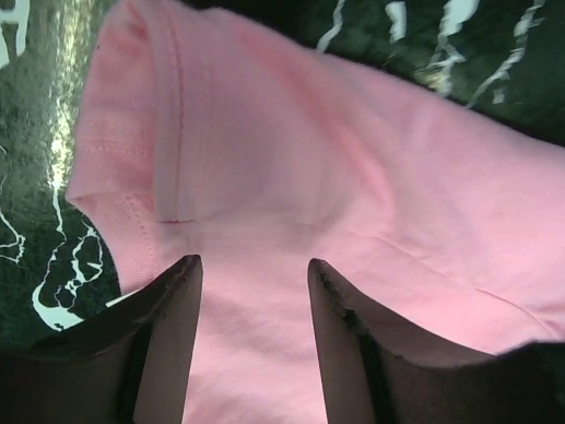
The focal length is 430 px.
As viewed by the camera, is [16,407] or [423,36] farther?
[423,36]

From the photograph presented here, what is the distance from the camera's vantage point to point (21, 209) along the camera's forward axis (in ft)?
0.472

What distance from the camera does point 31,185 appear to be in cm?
14.0

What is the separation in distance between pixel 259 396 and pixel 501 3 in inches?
7.19

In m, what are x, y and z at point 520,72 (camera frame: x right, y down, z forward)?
(0.080, -0.047, 0.147)

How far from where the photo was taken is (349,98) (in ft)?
0.449

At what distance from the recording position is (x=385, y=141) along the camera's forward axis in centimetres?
14.5

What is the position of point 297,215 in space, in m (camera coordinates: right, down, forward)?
(0.005, 0.001, 0.152)

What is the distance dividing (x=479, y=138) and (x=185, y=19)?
0.346 feet

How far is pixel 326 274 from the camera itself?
128 mm

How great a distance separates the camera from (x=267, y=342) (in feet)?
0.602

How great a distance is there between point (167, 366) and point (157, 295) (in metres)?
0.017

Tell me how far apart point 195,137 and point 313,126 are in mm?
38

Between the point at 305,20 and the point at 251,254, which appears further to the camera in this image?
the point at 251,254

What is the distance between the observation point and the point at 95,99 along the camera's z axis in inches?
4.67

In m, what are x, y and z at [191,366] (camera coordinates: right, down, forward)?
(-0.040, 0.067, 0.182)

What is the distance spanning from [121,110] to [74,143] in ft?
0.086

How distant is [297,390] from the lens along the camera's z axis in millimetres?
202

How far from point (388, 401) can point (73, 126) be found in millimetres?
121

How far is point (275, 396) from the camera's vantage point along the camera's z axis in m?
0.202

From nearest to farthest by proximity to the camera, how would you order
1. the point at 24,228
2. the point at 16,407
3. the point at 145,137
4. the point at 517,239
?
the point at 16,407, the point at 145,137, the point at 24,228, the point at 517,239

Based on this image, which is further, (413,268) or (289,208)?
(413,268)

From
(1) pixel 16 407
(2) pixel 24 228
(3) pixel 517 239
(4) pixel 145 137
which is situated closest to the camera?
(1) pixel 16 407
